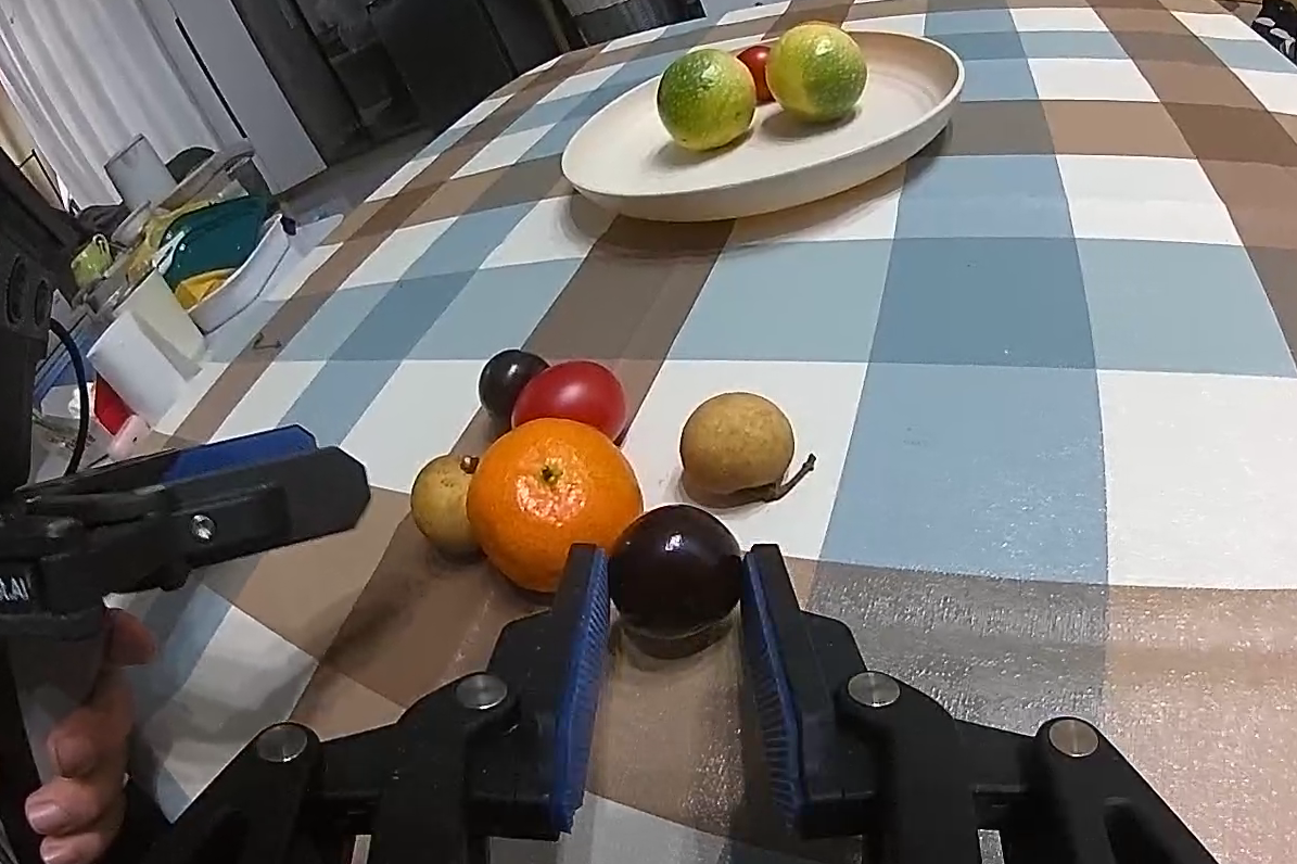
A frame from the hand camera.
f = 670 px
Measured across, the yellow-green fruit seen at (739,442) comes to 0.026 meters.
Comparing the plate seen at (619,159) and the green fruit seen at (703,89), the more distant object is the plate.
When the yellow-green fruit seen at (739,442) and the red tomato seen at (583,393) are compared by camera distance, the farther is the red tomato.
